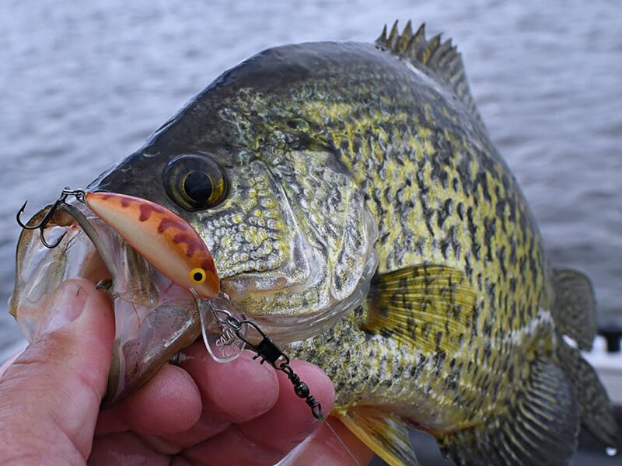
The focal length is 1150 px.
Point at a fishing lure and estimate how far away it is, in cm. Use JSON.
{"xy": [179, 269], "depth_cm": 27.7}
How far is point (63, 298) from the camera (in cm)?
27.9
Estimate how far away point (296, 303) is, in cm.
30.4
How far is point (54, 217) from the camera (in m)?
0.282
